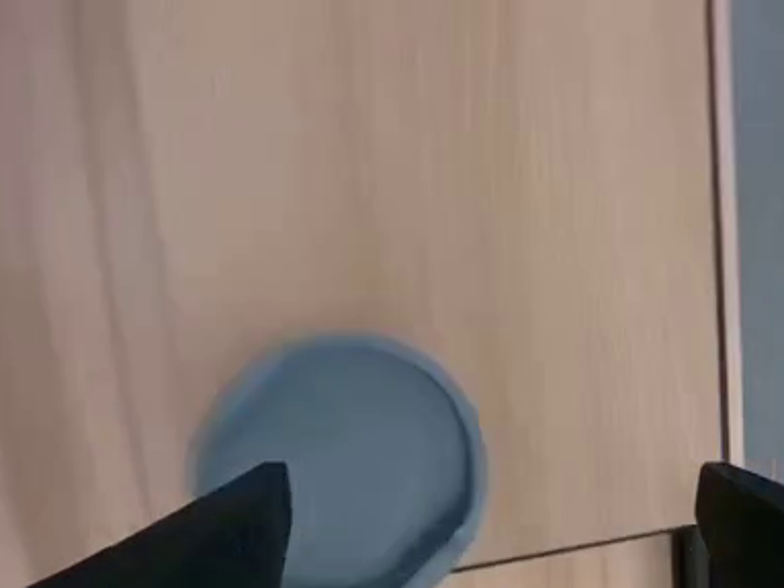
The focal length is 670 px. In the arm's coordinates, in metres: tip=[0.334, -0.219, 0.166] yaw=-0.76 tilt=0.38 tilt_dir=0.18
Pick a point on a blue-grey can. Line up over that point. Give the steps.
Blue-grey can: pixel (338, 476)
Where the gripper would land: (446, 444)
Offset right in the picture ≈ -0.024 m
Offset up in the picture ≈ -0.006 m
Picture right, in the arm's axes = (cos(yaw), sin(yaw)) = (cos(-0.76), sin(-0.76)) = (0.725, -0.689)
Picture up, in the arm's axes = (-sin(yaw), cos(yaw)) = (0.689, 0.725)
Move = offset right × picture right + offset up × picture up = -0.024 × (0.725, -0.689) + (-0.006) × (0.689, 0.725) = (-0.022, 0.012) m
New position = tip + move = (0.334, -0.219) + (-0.022, 0.012) = (0.312, -0.207) m
Length of the move = √((-0.022)² + 0.012²) = 0.025 m
Lined up already (within 0.02 m)? 0.025 ≥ 0.02, so no
